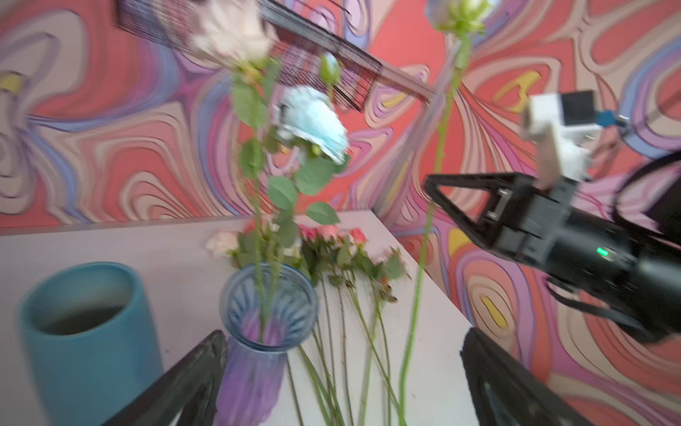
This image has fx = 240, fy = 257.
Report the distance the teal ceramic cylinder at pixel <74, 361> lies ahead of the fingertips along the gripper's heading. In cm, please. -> The teal ceramic cylinder at pixel <74, 361> is 5.5 centimetres ahead.
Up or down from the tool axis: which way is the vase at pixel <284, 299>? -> In the end effector's frame, the vertical direction toward the vase at pixel <284, 299> is down.
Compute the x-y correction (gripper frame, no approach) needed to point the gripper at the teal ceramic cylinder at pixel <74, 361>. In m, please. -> In the gripper's own frame, pointing the fingers straight at the teal ceramic cylinder at pixel <74, 361> calls for a shift of 0.204 metres left and 0.091 metres down.
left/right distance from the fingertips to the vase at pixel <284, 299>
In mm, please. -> 69 millimetres left.
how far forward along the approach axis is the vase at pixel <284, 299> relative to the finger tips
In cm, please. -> Roughly 15.5 centimetres.
